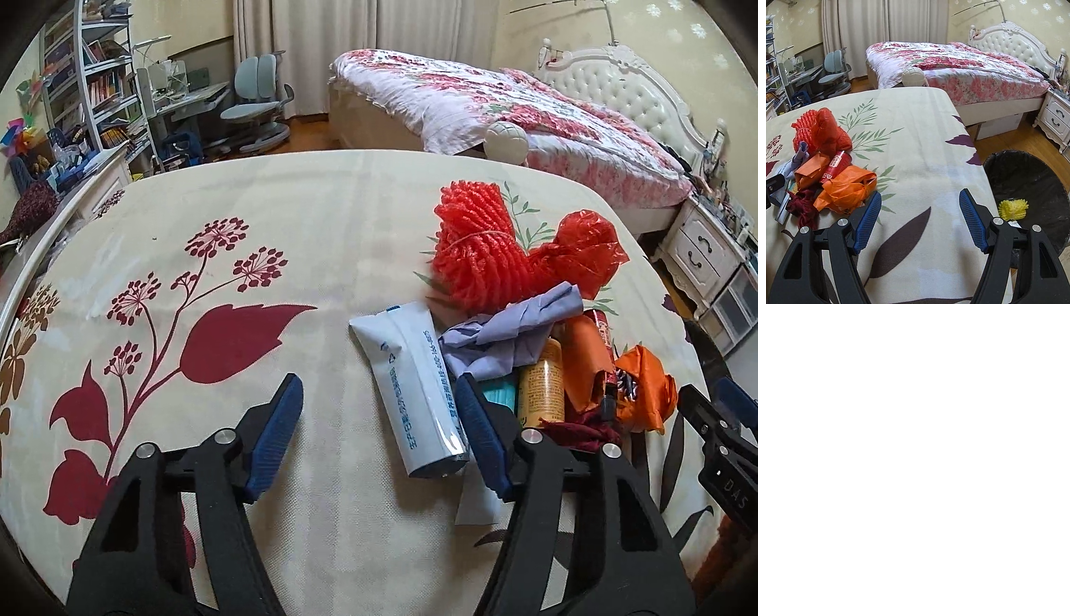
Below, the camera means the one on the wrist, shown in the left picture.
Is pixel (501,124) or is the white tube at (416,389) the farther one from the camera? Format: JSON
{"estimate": "pixel (501,124)"}

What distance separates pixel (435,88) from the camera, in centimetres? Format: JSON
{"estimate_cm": 67}

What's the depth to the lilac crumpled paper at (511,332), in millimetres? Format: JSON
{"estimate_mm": 123}

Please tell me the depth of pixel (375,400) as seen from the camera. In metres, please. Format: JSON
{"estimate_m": 0.13}

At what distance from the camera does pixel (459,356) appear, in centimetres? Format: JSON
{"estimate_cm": 14}

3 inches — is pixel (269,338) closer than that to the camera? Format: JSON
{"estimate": false}

